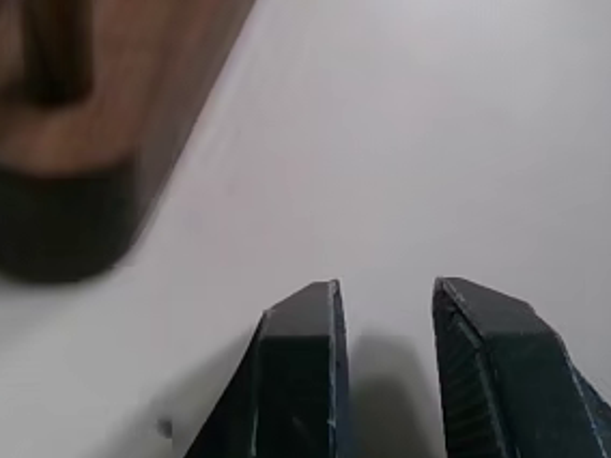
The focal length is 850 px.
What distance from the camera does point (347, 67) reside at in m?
0.14

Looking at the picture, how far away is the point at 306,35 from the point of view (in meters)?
0.14

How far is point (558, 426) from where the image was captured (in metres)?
0.07

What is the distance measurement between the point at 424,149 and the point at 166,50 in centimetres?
4.8

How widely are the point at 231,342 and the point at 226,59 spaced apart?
0.05 meters

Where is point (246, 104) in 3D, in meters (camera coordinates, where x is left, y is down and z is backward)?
(0.009, -0.019, -0.131)

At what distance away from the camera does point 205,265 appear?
110mm

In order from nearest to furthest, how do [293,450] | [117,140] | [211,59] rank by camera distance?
[293,450]
[117,140]
[211,59]

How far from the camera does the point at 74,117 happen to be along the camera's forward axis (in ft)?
0.31

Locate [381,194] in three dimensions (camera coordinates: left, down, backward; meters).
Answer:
(-0.011, -0.005, -0.127)

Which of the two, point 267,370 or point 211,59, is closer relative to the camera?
point 267,370

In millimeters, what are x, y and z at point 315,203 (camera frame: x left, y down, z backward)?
(-1, -4, -121)

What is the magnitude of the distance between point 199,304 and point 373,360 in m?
0.02

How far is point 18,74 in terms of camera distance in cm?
9.8

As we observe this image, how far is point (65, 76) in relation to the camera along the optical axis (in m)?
0.09

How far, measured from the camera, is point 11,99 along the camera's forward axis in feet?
0.31

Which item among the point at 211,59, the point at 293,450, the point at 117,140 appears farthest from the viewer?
the point at 211,59

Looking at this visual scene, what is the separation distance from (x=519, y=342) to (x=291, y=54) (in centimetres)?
7.7

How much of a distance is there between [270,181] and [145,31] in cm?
2.8

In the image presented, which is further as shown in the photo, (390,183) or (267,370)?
(390,183)

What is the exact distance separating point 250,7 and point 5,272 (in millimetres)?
63

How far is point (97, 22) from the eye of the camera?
0.349ft
